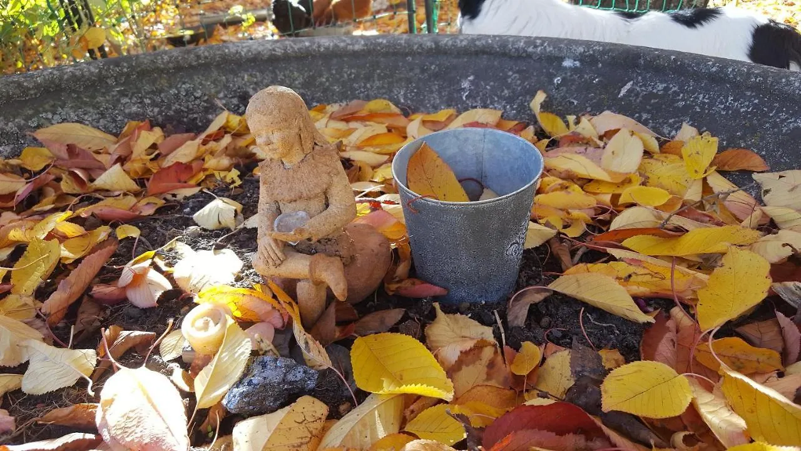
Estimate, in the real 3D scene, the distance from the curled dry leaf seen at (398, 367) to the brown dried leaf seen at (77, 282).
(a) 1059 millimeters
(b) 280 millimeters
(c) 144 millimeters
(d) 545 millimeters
(b) 280 millimeters
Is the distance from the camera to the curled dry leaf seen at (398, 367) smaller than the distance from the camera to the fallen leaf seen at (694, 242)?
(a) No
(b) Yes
(b) Yes
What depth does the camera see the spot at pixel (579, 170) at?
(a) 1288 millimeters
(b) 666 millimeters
(b) 666 millimeters
